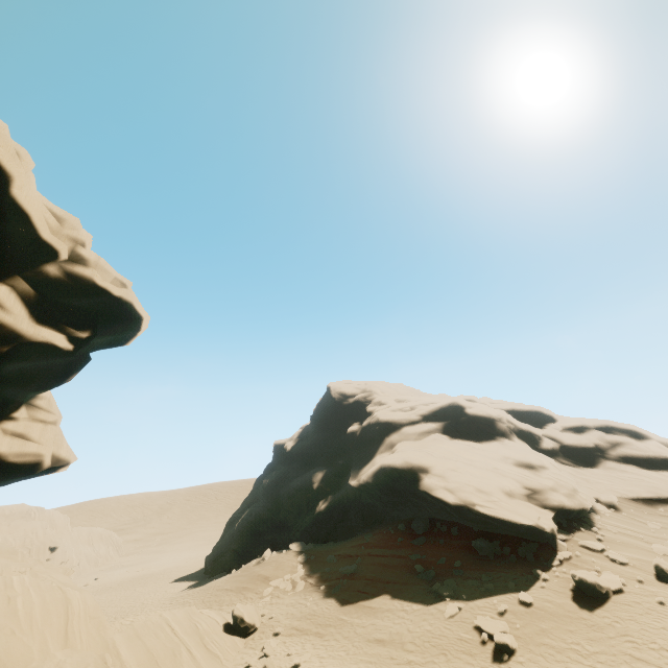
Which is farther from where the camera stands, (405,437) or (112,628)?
(405,437)

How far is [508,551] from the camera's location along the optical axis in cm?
1950

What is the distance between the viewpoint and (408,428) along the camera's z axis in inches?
1336

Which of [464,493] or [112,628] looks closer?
[112,628]

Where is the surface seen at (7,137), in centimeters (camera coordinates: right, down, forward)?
(-611, -369, 626)

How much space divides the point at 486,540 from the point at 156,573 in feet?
156

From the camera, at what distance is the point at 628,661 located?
39.3 ft

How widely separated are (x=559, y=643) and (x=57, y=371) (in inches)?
804

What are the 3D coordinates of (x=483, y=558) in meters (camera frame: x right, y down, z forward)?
(8.90, 13.36, 19.84)

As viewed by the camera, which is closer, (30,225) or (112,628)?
(30,225)

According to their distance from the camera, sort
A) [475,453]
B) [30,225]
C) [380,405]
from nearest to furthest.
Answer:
[30,225] → [475,453] → [380,405]

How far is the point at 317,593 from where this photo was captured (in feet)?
71.6

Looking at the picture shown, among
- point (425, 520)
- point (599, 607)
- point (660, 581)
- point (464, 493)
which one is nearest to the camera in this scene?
point (599, 607)

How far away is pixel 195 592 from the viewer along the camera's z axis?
28281mm

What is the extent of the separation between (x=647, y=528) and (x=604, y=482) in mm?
6110

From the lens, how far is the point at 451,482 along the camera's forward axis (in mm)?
23250

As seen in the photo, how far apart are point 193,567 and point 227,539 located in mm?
12508

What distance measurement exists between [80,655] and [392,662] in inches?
464

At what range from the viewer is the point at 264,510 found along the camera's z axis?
3853 centimetres

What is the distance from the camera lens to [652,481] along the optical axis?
88.8 feet

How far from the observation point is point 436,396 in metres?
51.7

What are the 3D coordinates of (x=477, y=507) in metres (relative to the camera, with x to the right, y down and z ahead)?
(8.82, 10.68, 20.53)

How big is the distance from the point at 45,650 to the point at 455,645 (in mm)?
15363
